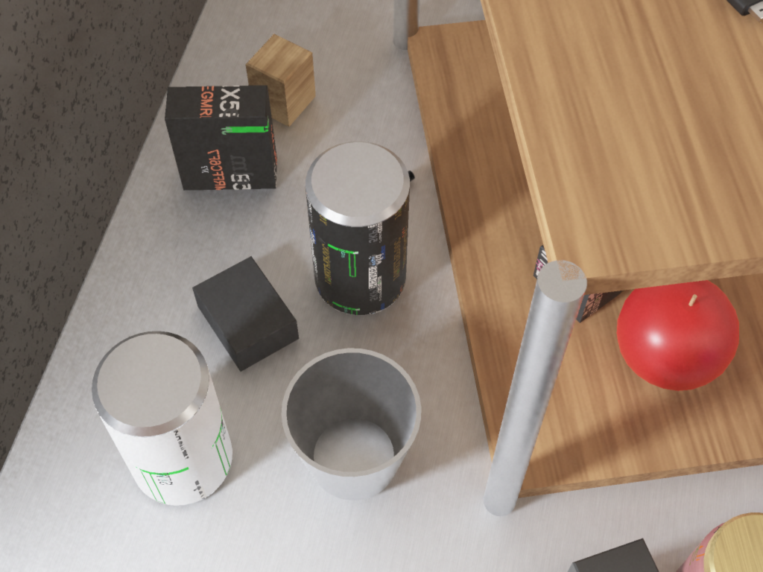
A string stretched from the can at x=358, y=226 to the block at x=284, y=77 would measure 19.7 cm.
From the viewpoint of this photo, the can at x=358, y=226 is 66.6 cm away.
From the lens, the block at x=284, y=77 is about 81.1 cm away.
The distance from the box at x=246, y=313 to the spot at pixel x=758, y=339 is 35.2 cm.
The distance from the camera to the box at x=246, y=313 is 73.6 cm.
